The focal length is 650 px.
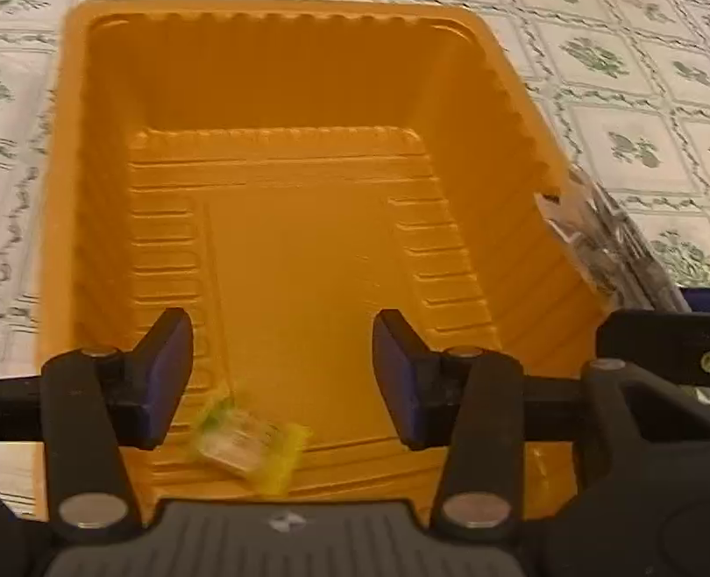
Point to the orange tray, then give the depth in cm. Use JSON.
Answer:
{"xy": [93, 171], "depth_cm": 23.9}

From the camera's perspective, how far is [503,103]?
0.301 meters

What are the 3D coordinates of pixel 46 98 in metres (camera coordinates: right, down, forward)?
(-0.165, -0.098, 0.312)

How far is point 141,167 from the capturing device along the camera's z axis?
0.305m

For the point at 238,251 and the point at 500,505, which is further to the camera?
the point at 238,251

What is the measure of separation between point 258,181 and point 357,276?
0.070 m

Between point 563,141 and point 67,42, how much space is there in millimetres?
289

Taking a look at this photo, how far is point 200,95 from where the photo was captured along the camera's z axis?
0.310 meters

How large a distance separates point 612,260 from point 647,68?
1.109 ft

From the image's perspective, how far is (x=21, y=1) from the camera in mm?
348

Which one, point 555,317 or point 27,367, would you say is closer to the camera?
point 27,367

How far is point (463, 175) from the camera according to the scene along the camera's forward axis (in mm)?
327

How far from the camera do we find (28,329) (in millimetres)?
249

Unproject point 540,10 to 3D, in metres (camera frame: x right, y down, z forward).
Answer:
(0.148, -0.207, 0.459)

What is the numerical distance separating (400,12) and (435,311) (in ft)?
0.500

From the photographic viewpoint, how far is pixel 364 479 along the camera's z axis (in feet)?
0.831

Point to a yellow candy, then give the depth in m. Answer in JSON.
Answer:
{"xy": [247, 435], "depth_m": 0.234}

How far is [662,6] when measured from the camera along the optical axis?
52.0 centimetres

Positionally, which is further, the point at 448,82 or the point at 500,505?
the point at 448,82
